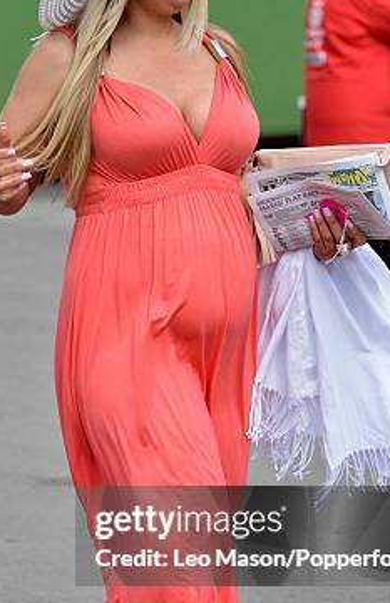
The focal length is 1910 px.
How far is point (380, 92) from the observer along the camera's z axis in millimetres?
9862

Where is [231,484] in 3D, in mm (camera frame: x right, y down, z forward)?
(80, 395, 4112)

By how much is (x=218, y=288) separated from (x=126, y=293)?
7.7 inches

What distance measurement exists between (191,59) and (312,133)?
19.9ft

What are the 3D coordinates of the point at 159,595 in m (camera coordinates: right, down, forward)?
(-0.07, 0.59, 3.83)

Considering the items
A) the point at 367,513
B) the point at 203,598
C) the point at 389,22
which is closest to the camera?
the point at 203,598

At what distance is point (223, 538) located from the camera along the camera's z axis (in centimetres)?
398

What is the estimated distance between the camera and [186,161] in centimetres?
402

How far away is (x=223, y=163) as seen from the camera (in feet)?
13.4

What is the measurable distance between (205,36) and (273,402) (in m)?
0.86

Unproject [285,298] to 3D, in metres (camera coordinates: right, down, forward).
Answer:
(0.21, -0.01, 4.35)

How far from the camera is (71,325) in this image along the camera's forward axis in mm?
4036

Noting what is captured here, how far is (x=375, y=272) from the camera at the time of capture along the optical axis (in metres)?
4.43

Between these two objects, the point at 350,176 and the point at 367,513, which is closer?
the point at 350,176

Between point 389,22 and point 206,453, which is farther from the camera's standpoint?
point 389,22

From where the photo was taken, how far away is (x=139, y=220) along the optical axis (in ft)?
13.1

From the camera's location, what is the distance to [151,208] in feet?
13.1

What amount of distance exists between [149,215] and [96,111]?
242 millimetres

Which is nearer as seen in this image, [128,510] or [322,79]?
[128,510]

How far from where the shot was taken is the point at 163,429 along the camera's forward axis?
3872 millimetres

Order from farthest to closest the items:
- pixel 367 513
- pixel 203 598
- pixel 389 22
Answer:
pixel 389 22 > pixel 367 513 > pixel 203 598

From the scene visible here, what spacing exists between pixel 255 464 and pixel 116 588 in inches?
113

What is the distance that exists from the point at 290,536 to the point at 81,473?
2256 mm
